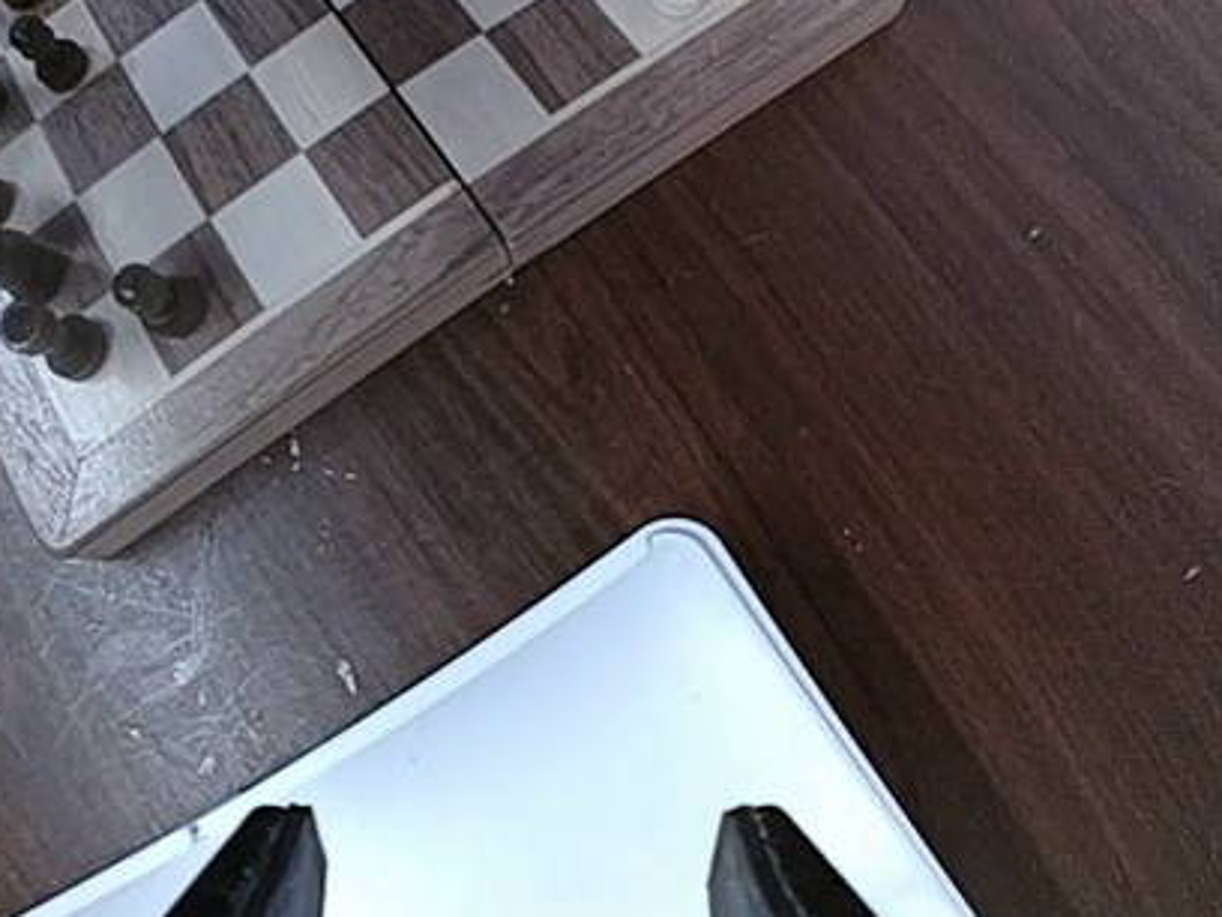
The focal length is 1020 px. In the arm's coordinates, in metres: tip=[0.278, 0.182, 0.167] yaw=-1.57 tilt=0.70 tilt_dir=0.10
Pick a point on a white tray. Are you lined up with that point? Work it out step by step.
White tray: pixel (522, 813)
Where the gripper would land if lowered straight down: (567, 709)
Offset right in the image ≈ -0.011 m
Offset up in the image ≈ -0.027 m
Image right, in the arm's axes = (cos(yaw), sin(yaw)) = (cos(-1.57), sin(-1.57)) = (0.001, -1.000)
Image up, in the arm's axes = (-sin(yaw), cos(yaw)) = (1.000, 0.001)
Move = offset right * image right + offset up * image up = -0.011 * (0.001, -1.000) + (-0.027) * (1.000, 0.001) = (-0.027, 0.011) m
Goal = tip + move = (0.278, 0.182) + (-0.027, 0.011) = (0.251, 0.193) m
Length of the move = sqrt((-0.027)^2 + 0.011^2) = 0.029 m
Lined up (within 0.02 m)? 0.029 >= 0.02, so no
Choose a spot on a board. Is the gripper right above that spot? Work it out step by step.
Board: pixel (375, 85)
Where the gripper would land if lowered straight down: (567, 709)
Offset right in the image ≈ -0.044 m
Offset up in the image ≈ 0.158 m
Image right, in the arm's axes = (cos(yaw), sin(yaw)) = (cos(-1.57), sin(-1.57)) = (0.001, -1.000)
Image up, in the arm's axes = (-sin(yaw), cos(yaw)) = (1.000, 0.001)
Move = offset right * image right + offset up * image up = -0.044 * (0.001, -1.000) + 0.158 * (1.000, 0.001) = (0.158, 0.044) m
Goal = tip + move = (0.278, 0.182) + (0.158, 0.044) = (0.436, 0.226) m
Length of the move = sqrt(0.158^2 + 0.044^2) = 0.164 m
Lined up (within 0.02 m)? 0.164 >= 0.02, so no
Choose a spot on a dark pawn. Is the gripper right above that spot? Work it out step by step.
Dark pawn: pixel (76, 343)
Where the gripper would land if lowered straight down: (567, 709)
Offset right in the image ≈ -0.120 m
Offset up in the image ≈ 0.090 m
Image right, in the arm's axes = (cos(yaw), sin(yaw)) = (cos(-1.57), sin(-1.57)) = (0.001, -1.000)
Image up, in the arm's axes = (-sin(yaw), cos(yaw)) = (1.000, 0.001)
Move = offset right * image right + offset up * image up = -0.120 * (0.001, -1.000) + 0.090 * (1.000, 0.001) = (0.090, 0.120) m
Goal = tip + move = (0.278, 0.182) + (0.090, 0.120) = (0.368, 0.302) m
Length of the move = sqrt(0.090^2 + 0.120^2) = 0.150 m
Lined up (within 0.02 m)? 0.150 >= 0.02, so no
